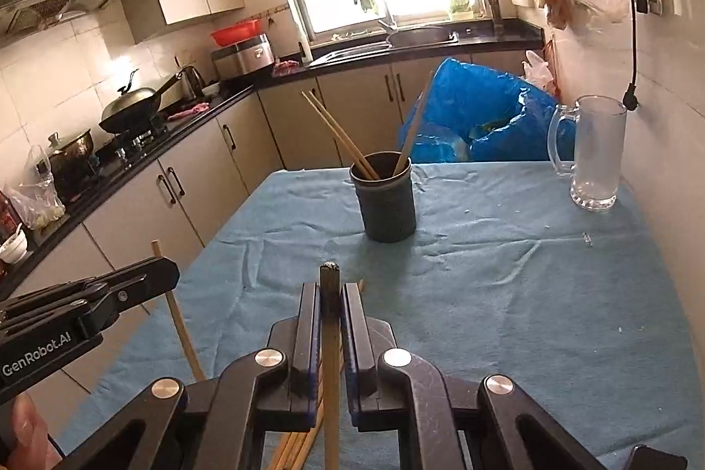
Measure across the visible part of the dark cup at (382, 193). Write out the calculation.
Physical span ≈ 12.4 cm
Edges: (379, 152), (386, 242)
Span in the image = √((386 − 379)² + (242 − 152)²) = 90 px
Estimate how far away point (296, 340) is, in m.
0.086
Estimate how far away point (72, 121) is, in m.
1.194
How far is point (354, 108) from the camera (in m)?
1.548
